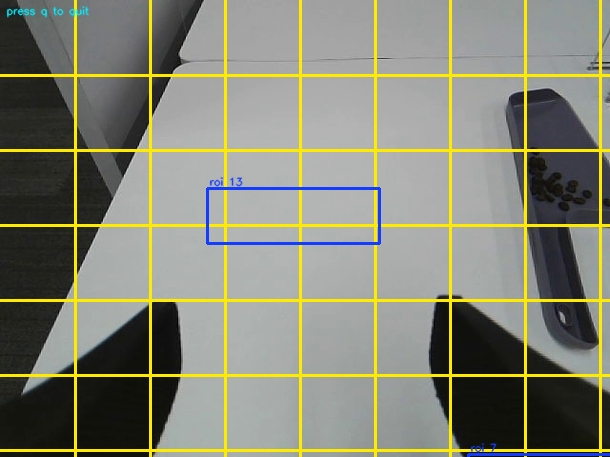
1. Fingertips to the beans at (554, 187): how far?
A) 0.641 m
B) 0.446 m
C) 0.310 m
B)
